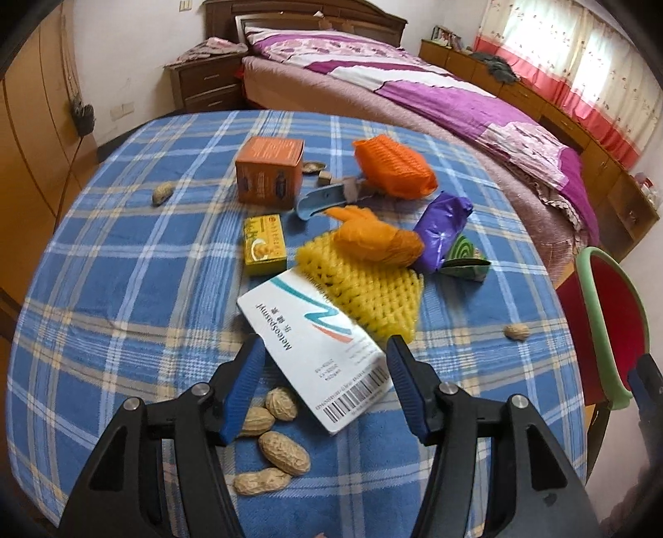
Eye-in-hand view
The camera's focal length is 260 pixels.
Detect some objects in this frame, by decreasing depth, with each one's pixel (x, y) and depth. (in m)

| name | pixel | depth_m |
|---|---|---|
| brown wooden nightstand | [211, 84] | 1.102 |
| orange wrapped candy | [389, 166] | 0.193 |
| peanut | [163, 191] | 0.191 |
| purple foil wrapper | [444, 219] | 0.179 |
| orange cardboard box | [269, 170] | 0.177 |
| peanut | [519, 332] | 0.160 |
| small yellow box | [265, 252] | 0.160 |
| yellow foam net | [384, 300] | 0.145 |
| orange wrapped candy | [361, 235] | 0.145 |
| peanut | [279, 402] | 0.117 |
| peanut | [258, 420] | 0.110 |
| peanut | [287, 455] | 0.099 |
| peanut | [269, 479] | 0.093 |

